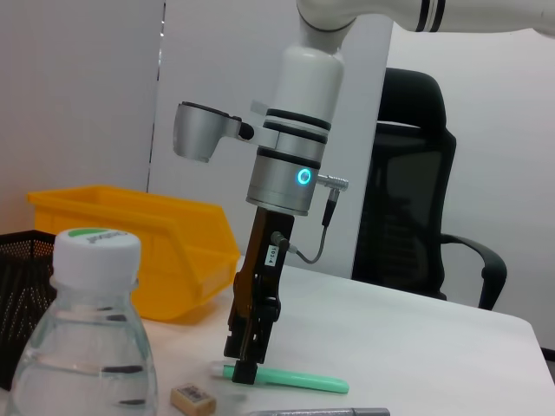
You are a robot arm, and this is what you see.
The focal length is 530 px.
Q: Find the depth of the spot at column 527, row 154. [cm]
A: 237.2 cm
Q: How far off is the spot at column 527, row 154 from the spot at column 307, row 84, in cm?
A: 225.0 cm
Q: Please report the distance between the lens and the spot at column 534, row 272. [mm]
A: 2452 mm
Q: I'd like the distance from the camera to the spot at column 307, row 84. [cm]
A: 42.1 cm
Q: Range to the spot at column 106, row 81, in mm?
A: 790 mm
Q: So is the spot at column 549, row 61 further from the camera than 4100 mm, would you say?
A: no
